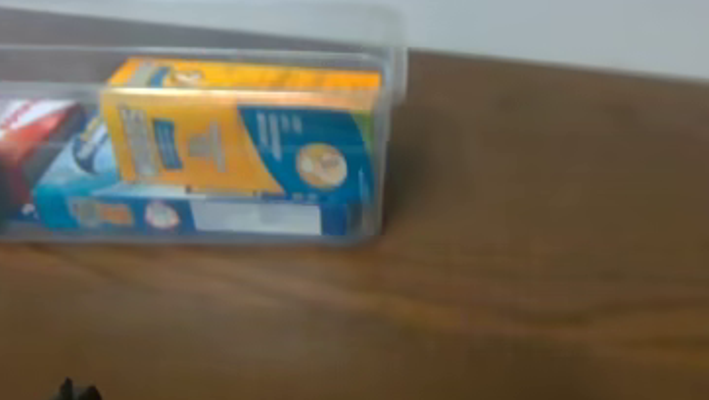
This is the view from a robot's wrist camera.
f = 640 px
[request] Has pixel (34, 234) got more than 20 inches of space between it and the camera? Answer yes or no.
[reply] no
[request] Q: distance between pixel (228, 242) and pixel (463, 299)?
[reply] 5.2 inches
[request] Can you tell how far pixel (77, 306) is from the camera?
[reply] 12.8 inches
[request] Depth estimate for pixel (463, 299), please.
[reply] 12.8 inches
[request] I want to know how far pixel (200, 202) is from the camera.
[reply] 13.6 inches
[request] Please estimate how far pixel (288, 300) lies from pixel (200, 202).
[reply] 2.8 inches
